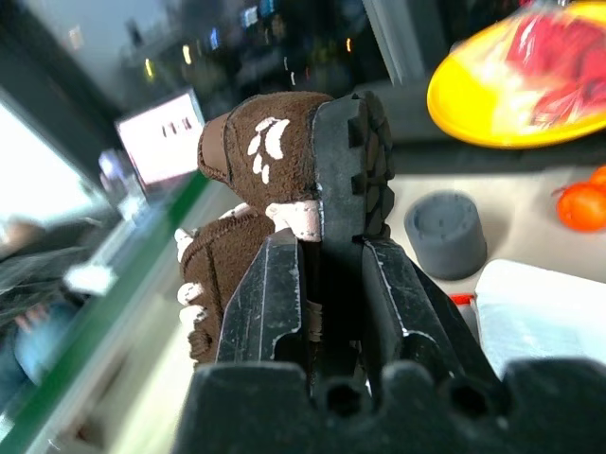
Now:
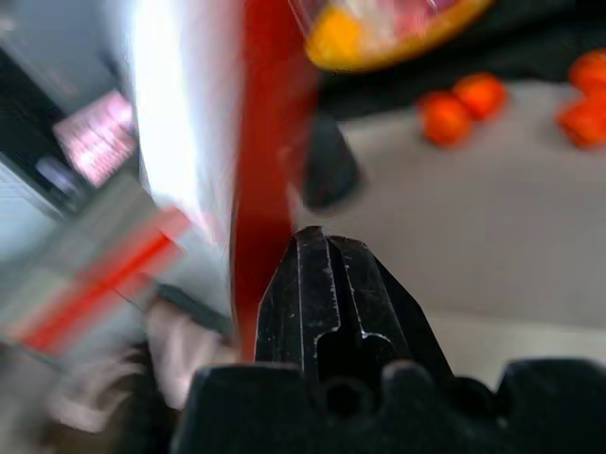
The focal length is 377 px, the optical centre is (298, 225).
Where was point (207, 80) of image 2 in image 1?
hidden
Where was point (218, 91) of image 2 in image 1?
hidden
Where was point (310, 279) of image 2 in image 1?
on the gripper
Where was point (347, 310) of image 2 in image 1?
on the gripper
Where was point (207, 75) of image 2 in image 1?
hidden
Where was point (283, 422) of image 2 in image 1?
on the gripper
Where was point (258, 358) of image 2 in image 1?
on the gripper
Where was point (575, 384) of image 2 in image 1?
on the gripper
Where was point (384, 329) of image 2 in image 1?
on the gripper
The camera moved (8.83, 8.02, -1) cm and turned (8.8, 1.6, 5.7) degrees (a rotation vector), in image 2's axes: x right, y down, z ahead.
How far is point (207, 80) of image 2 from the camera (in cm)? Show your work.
Match in image 1: hidden, so can't triangulate
Depth ≈ 9.5 cm
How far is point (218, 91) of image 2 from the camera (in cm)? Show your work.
Match in image 1: hidden, so can't triangulate
Depth ≈ 9.5 cm
